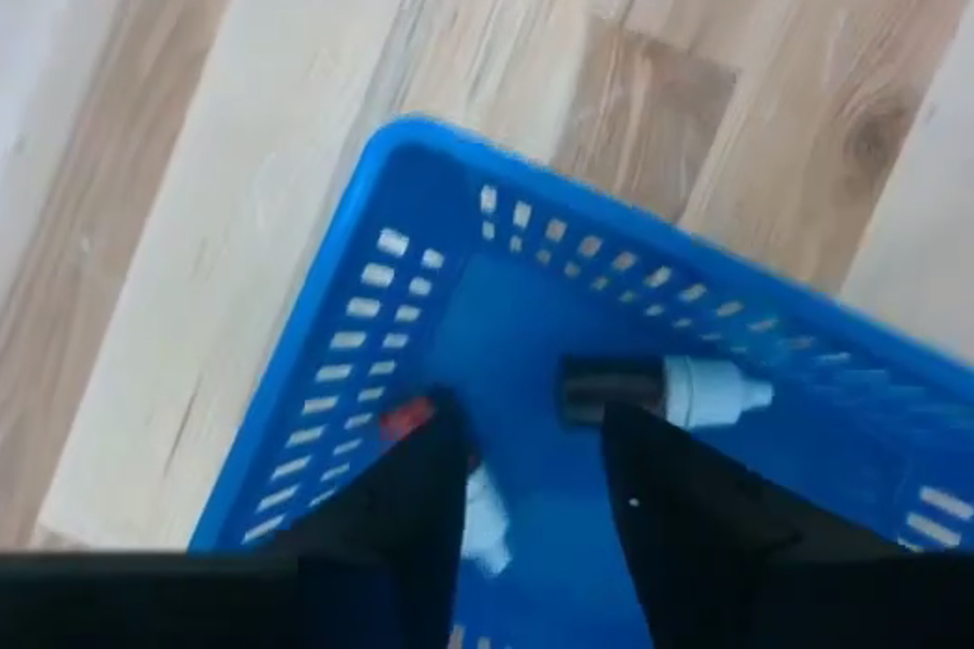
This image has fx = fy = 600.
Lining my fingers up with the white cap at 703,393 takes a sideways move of 4 centimeters to the right.
